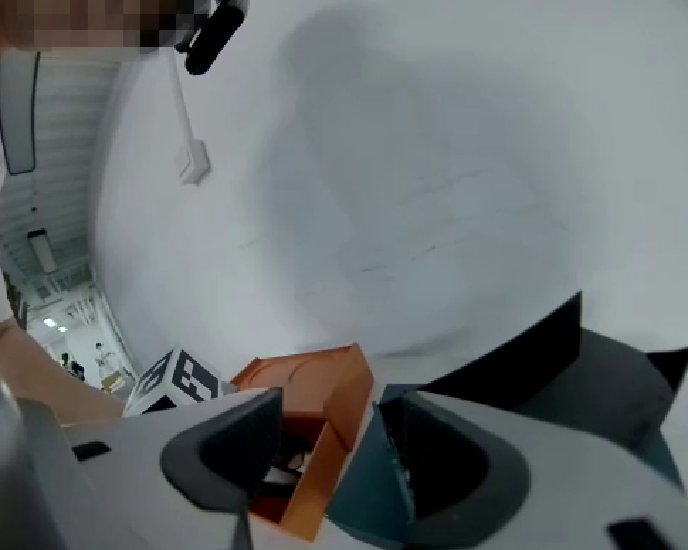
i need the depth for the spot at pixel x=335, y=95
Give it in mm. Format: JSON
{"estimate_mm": 300}
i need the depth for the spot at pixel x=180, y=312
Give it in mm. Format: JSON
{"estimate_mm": 749}
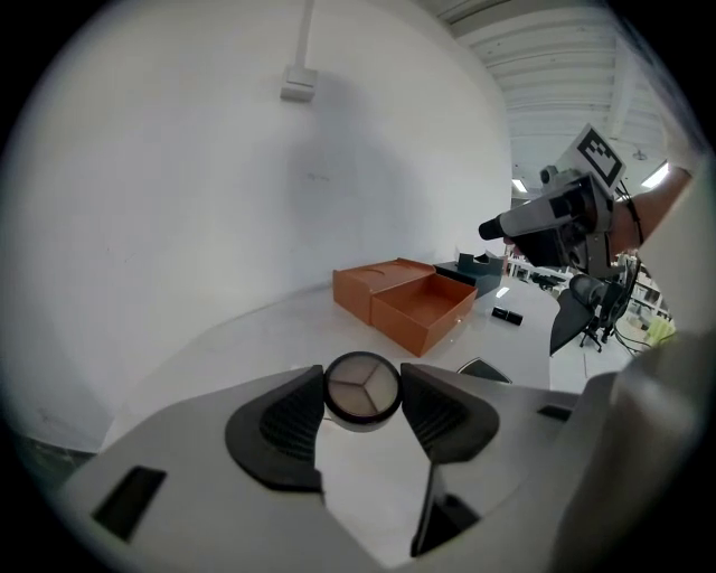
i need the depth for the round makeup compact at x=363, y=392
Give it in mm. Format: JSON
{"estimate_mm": 82}
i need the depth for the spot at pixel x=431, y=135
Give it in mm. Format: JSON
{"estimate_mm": 533}
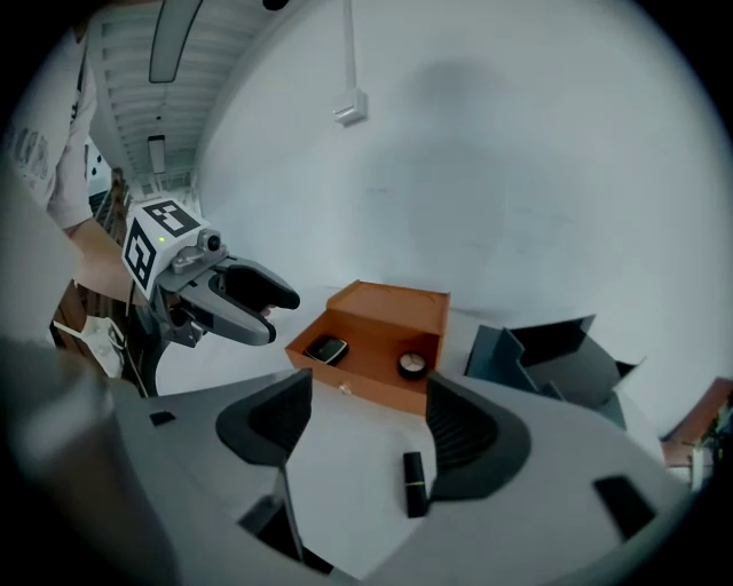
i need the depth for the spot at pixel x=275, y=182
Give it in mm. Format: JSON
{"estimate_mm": 673}
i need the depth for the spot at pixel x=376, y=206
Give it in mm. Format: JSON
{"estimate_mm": 462}
